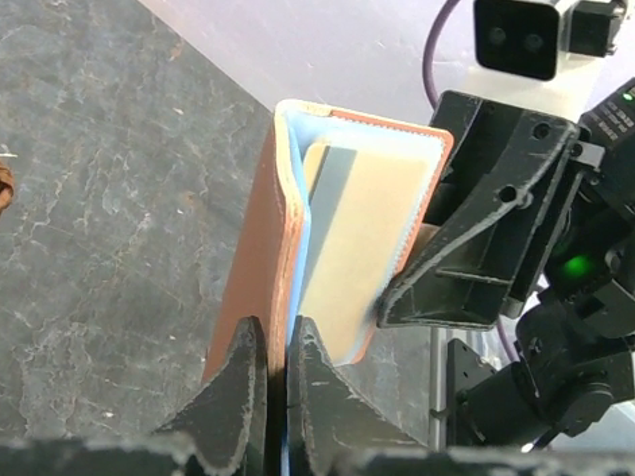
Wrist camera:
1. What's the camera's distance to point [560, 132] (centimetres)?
Along the camera's viewing axis, point [560, 132] is 25.9 centimetres out.
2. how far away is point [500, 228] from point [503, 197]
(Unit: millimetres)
A straight line from point [503, 197] to point [500, 228] would be 19 millimetres long.
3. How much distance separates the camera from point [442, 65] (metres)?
From where the picture was taken, point [442, 65] is about 0.669 metres away.
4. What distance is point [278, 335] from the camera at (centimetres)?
From where the picture was taken, point [278, 335] is about 11.6 centimetres away.
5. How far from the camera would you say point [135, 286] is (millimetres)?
Point [135, 286] sits 366 millimetres from the camera.
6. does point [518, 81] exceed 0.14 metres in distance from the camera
Yes.
